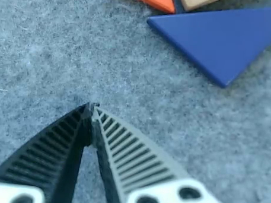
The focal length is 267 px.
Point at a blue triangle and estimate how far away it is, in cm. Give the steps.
Position in the image: (227, 40)
Opposite edges: (219, 11), (224, 87)
Apparent size = √((224 − 219)² + (87 − 11)²) = 76 px
True size ≈ 3.4 cm
Distance from the camera = focal length × true size / apparent size = 267 × 3.4 / 76 = 11.9 cm
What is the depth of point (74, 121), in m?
0.12
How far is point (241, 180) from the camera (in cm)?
12.3
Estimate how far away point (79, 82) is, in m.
0.14
